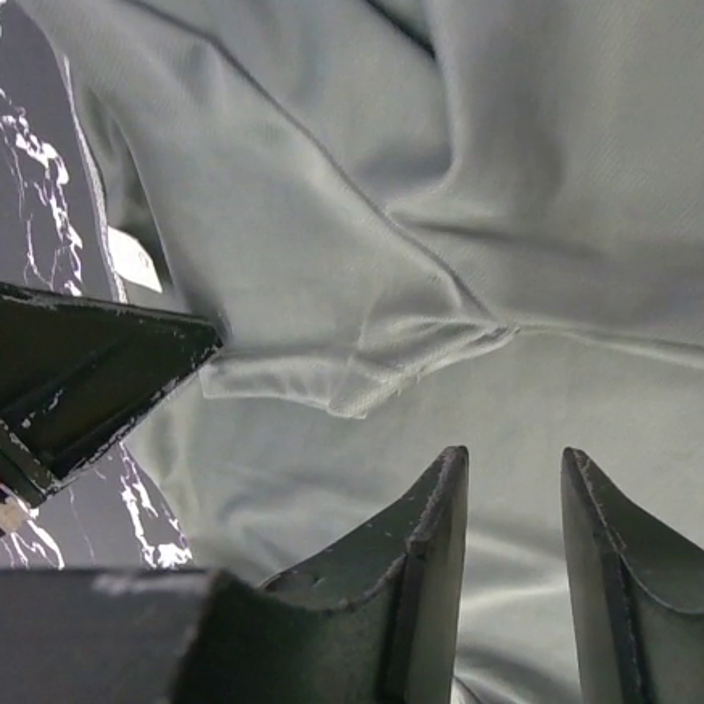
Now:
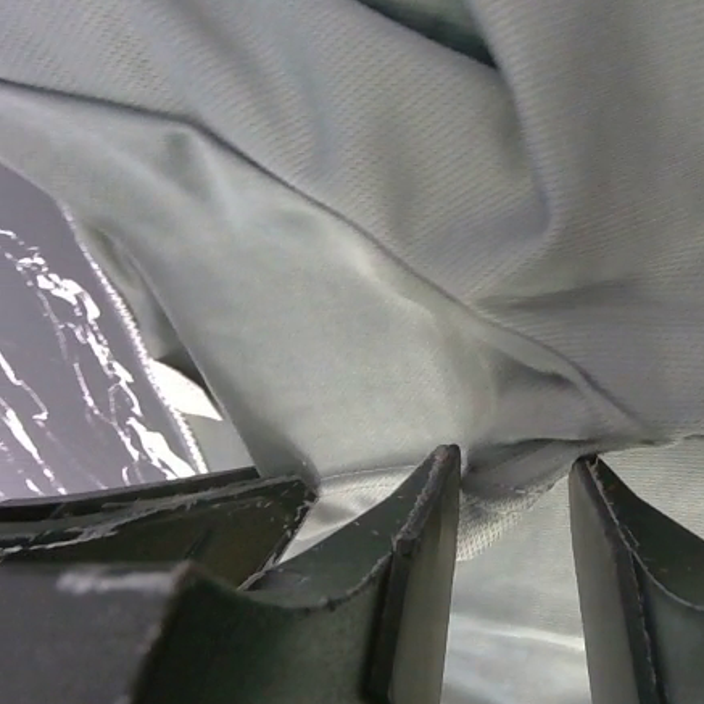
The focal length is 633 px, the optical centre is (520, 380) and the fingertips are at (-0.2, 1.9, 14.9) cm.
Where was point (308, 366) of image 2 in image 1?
[252, 254]
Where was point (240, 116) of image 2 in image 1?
[251, 44]
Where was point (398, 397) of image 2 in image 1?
[319, 290]
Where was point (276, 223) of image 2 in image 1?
[257, 132]
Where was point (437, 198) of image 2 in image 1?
[380, 143]
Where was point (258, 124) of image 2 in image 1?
[263, 54]
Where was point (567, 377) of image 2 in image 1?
[445, 281]
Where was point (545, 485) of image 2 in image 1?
[418, 363]
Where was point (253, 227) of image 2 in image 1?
[238, 132]
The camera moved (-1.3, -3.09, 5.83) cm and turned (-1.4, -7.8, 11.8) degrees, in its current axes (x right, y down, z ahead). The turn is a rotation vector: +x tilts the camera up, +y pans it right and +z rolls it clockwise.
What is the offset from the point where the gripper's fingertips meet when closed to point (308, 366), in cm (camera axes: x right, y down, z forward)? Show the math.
Match in image 1: (252, 254)
Lens distortion: small
With the camera's turn undone = (252, 254) rotated by (1.4, 7.8, -11.8) degrees = (327, 291)
Disparity in y = 291 − 366 = -75 px
Pixels from centre = 291 − 380 = -89 px
Depth = (focal length × move down − pixels from centre × move ahead) ÷ disparity = (633 × (-3.09) − (-89) × 5.83) ÷ (-75) = (-1955.97 − (-518.87)) ÷ (-75) = -1437.1 ÷ (-75) = 19.2 cm
Right of the camera = (x − centre x) × depth ÷ focal length = (308 − 520) × 19.2 ÷ 633 = -6.4 cm
Down from the camera = (y − centre y) × depth ÷ focal length = (366 − 380) × 19.2 ÷ 633 = -0.4 cm
Offset = (right, down, depth) − fingertips = (-6.4, -0.4, 19.2) − (-0.2, 1.9, 14.9) = (-6.2, -2.3, 4.3) cm
Is that point where the fingertips would close? no
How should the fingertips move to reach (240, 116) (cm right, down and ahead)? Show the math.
Match in image 1: (251, 44)
Lens distortion: small
With the camera's turn undone = (251, 44) rotated by (1.4, 7.8, -11.8) degrees = (284, 94)
Disparity in x = 284 − 240 = 44 px
Pixels from centre = 284 − 520 = -236 px
Depth = (focal length × move right − pixels from centre × move ahead) ÷ disparity = (633 × (-1.3) − (-236) × 5.83) ÷ 44 = (-822.9 − (-1375.88)) ÷ 44 = 552.98 ÷ 44 = 12.6 cm
Right of the camera = (x − centre x) × depth ÷ focal length = (240 − 520) × 12.6 ÷ 633 = -5.6 cm
Down from the camera = (y − centre y) × depth ÷ focal length = (116 − 380) × 12.6 ÷ 633 = -5.3 cm
Offset = (right, down, depth) − fingertips = (-5.6, -5.3, 12.6) − (-0.2, 1.9, 14.9) = (-5.4, -7.2, -2.3) cm
Is that point where the fingertips would close? no
